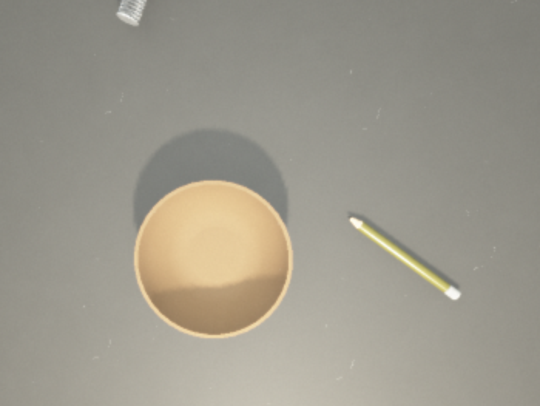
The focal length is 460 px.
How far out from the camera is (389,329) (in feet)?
1.395

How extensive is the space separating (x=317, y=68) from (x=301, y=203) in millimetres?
117

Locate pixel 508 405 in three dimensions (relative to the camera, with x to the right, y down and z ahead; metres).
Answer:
(0.218, 0.187, 0.429)

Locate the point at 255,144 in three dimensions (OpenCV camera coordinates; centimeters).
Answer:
(-1.4, -5.1, 42.1)

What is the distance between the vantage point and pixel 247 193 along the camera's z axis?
37.7 centimetres

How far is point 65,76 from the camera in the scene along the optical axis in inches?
16.34

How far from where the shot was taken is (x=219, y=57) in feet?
1.380

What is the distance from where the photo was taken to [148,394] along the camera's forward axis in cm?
41.6

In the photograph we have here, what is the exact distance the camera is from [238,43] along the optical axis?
0.421 m

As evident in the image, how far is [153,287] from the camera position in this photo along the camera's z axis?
38.4 centimetres

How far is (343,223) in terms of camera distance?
1.392 ft

